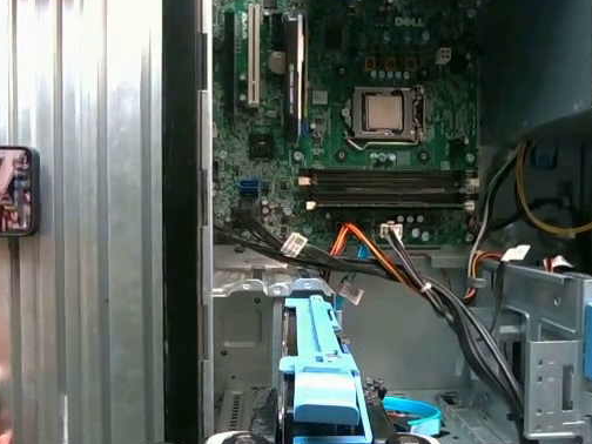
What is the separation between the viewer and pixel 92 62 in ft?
1.361

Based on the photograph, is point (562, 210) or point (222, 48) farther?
point (562, 210)

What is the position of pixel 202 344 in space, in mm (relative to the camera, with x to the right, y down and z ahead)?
(-53, 69, 260)

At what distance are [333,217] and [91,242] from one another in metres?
0.220

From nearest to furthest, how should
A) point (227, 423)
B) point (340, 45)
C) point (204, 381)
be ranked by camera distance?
1. point (204, 381)
2. point (227, 423)
3. point (340, 45)

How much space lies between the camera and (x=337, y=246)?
376 millimetres

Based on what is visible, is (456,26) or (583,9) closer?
(583,9)

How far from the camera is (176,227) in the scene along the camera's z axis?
252 mm

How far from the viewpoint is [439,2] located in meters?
0.418

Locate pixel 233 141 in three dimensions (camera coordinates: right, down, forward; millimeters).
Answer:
(-55, -71, 409)

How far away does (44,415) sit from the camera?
41.8 centimetres

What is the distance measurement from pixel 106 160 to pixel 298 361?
0.336 metres

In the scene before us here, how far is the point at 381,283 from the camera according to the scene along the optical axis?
0.441 m

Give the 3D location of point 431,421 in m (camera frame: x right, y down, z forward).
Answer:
(0.079, 0.117, 0.270)

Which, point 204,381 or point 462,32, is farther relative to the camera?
point 462,32

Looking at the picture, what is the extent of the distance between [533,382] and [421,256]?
16.8cm

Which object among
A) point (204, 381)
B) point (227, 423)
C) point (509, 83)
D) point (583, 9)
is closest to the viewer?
point (204, 381)

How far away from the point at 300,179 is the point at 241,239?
2.97 inches

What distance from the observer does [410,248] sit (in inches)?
17.02

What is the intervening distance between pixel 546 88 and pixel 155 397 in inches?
16.23

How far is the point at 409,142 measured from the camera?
418mm

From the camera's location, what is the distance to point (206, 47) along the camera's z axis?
25.7cm

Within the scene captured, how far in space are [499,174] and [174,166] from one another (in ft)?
0.988
